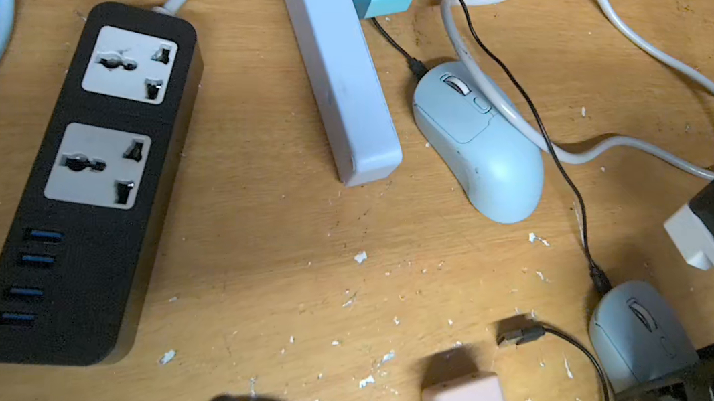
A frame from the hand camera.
**Would you mind estimating how wide the blue mouse @ (490, 156) is?**
Somewhere near 44 mm.

**Whats the length of the blue mouse @ (490, 156)**
It measures roughly 104 mm.

**Estimate the distance that separates the white power strip @ (343, 81) and the blue mouse @ (490, 156).**
Just about 97 mm.

**Where along the depth axis is the blue mouse @ (490, 156), counting from the camera?**
About 272 mm.

